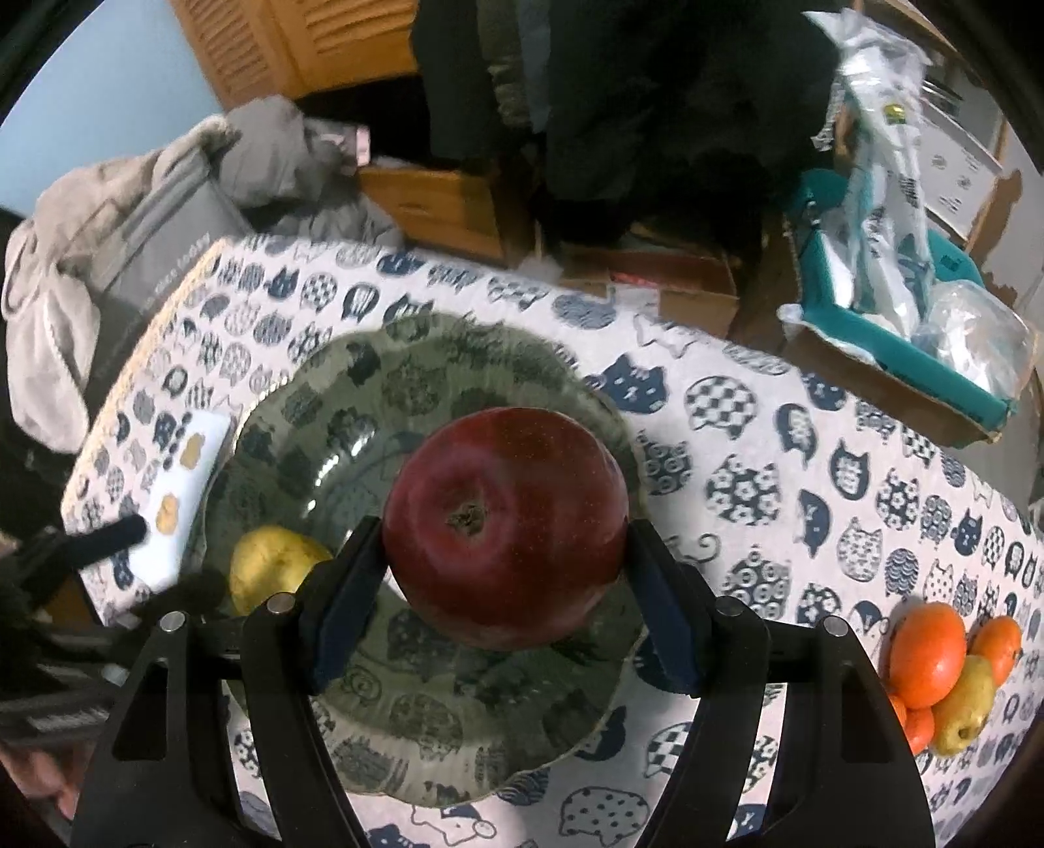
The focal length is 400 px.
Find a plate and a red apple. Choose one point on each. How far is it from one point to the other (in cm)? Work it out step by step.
Plate: at (425, 719), depth ≈ 16.6 cm
Red apple: at (506, 516), depth ≈ 8.7 cm
Gap across the image ≈ 14.1 cm
Depth gap = 16.6 - 8.7 = 7.9 cm
Distance = sqrt(gap across the image^2 + depth gap^2) = sqrt(14.1^2 + 7.9^2) = 16.2 cm
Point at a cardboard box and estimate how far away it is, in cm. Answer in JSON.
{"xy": [690, 289], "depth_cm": 49.9}
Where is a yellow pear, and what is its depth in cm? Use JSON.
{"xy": [273, 558], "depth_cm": 16.3}
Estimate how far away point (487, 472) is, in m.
0.091
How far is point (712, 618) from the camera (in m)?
0.066
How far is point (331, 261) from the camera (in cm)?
30.1
